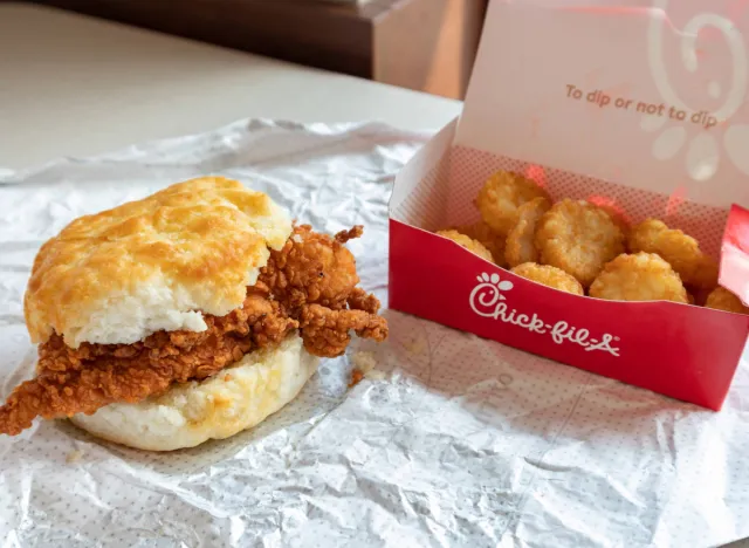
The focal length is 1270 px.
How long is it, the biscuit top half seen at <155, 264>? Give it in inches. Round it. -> 3 inches
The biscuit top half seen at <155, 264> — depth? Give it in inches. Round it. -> 15 inches
